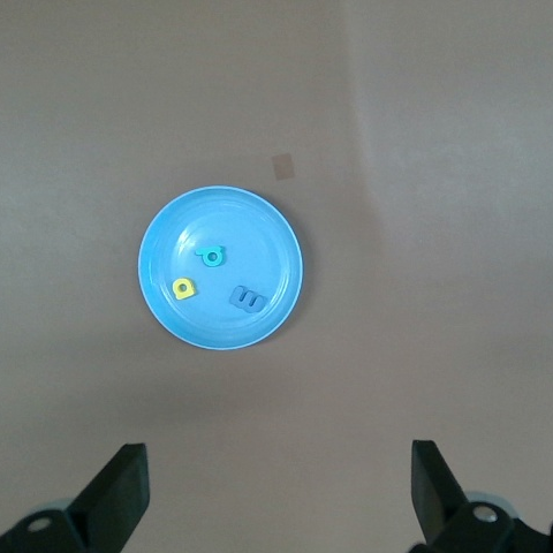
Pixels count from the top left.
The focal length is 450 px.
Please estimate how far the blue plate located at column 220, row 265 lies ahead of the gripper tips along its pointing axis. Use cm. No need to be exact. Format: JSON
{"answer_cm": 40}
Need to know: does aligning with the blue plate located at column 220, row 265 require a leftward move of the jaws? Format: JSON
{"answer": true}
